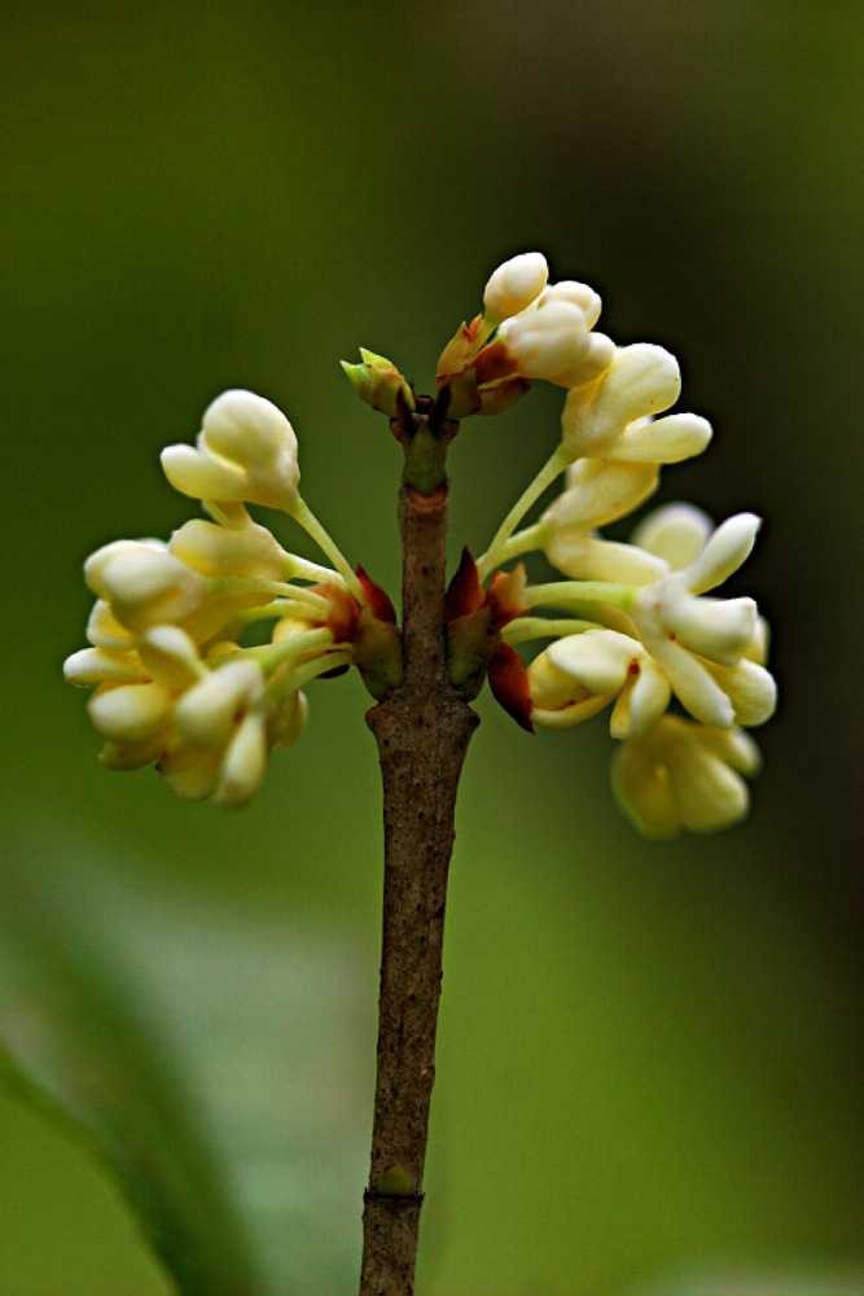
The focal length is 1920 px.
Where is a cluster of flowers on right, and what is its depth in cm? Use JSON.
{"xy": [615, 585], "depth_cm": 7.9}
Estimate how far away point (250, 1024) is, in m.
0.110
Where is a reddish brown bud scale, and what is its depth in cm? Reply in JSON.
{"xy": [512, 686], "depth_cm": 7.5}
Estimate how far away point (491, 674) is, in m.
0.076
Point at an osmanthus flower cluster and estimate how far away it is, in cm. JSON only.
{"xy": [491, 611], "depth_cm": 7.4}
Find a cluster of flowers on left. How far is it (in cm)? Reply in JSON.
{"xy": [207, 616], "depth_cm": 7.6}
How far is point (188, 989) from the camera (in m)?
0.111
